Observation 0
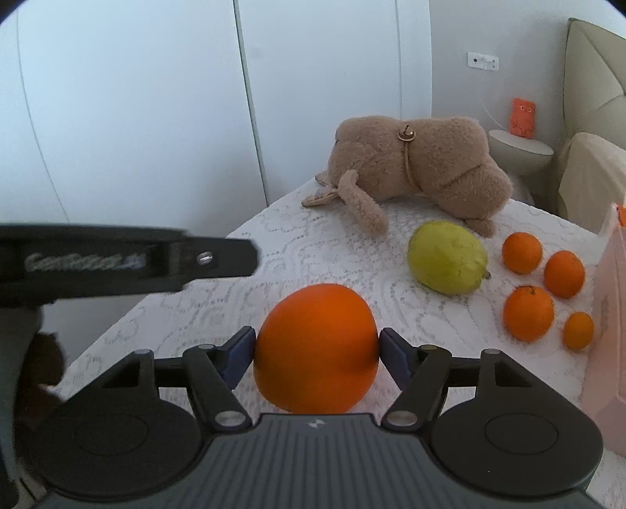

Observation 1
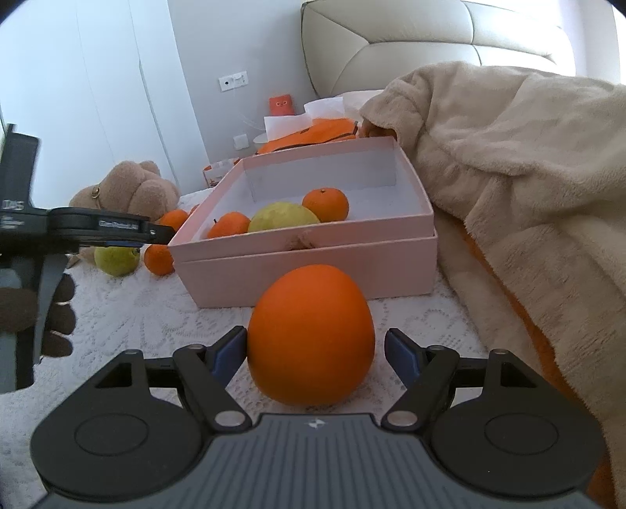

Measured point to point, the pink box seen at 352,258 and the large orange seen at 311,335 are 3.5 inches apart.
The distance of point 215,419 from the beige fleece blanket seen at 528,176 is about 6.7 inches.
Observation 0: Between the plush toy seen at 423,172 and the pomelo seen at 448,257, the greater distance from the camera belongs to the plush toy.
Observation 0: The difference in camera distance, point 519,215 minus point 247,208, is -12.7 inches.
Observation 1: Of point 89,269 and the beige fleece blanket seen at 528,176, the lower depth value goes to the beige fleece blanket seen at 528,176.
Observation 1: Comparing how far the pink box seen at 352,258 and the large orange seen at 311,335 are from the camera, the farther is the pink box.
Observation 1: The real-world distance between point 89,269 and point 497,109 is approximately 21.2 inches.
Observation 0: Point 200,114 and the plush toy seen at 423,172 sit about 15.6 inches from each other.
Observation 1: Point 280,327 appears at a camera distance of 4.4 inches.
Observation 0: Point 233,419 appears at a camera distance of 2.2 inches.
